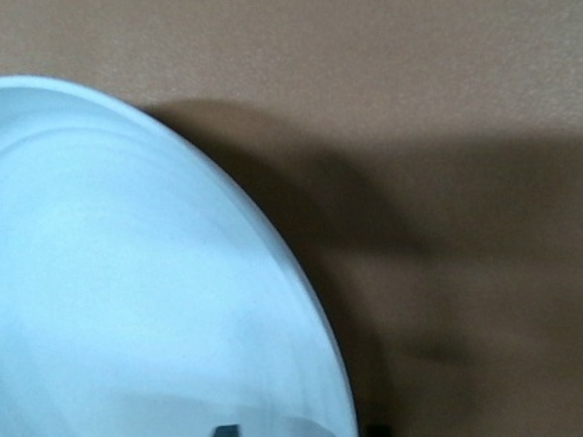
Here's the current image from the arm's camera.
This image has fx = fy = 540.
Work out how far pixel <164, 183> is from the camera's viewpoint.
[1] 71 millimetres [2] 111 millimetres [3] 173 millimetres
3
Find which of pixel <6, 144> and pixel <458, 41> lies farther from the camera.
[1] pixel <458, 41> [2] pixel <6, 144>
2
which is nearer, pixel <310, 352> or pixel <518, 340>
[1] pixel <310, 352> [2] pixel <518, 340>
2
Need depth of pixel <459, 203> from the camera.
[1] 78 millimetres [2] 43 millimetres [3] 140 millimetres
3
Work out how far pixel <269, 71> is from the camera's viewpoint.
[1] 161 millimetres [2] 107 millimetres
1
need distance pixel <458, 41> to pixel <518, 340>
[1] 37 millimetres [2] 79 millimetres [3] 18 millimetres
2
How much distance lies between pixel <269, 71> and pixel <459, 203>, point to point?
[1] 67 millimetres [2] 99 millimetres
1
